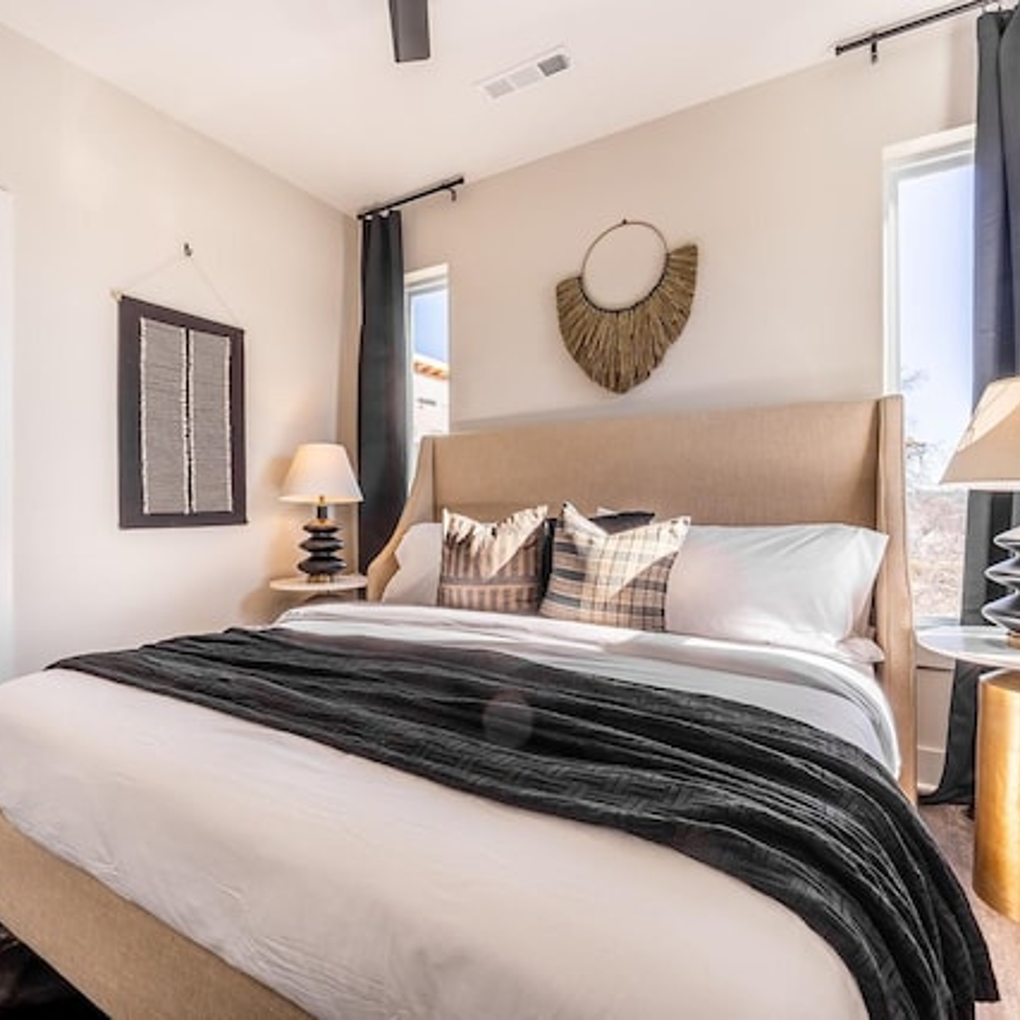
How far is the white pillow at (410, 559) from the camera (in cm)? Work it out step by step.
Edges: (417, 523), (408, 605)
Physical span ≈ 32.1 cm
Span in pixels = sqrt((417 - 408)^2 + (605 - 523)^2) = 82 px
Focal length ≈ 690 px
Depth = focal length * physical span / span in pixels = 690 * 32.1 / 82 = 270.1 cm
